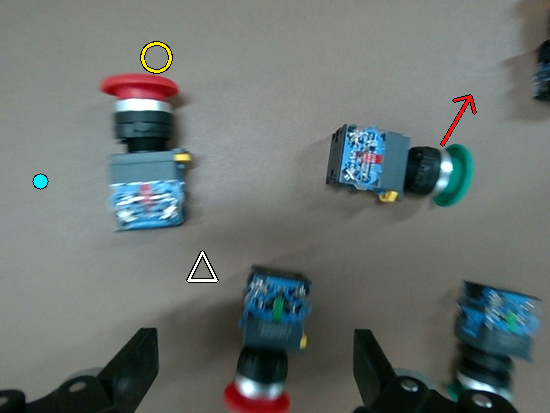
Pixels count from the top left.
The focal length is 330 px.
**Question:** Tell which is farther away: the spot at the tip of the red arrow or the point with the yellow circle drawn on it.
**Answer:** the spot at the tip of the red arrow

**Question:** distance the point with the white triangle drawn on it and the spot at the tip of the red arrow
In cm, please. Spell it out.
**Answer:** twenty-two centimetres

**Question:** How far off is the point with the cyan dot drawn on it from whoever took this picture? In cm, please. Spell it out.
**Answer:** nineteen centimetres

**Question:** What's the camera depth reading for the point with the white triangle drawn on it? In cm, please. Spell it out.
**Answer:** twenty-one centimetres

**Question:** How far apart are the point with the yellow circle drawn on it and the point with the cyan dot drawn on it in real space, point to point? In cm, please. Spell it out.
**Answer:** ten centimetres

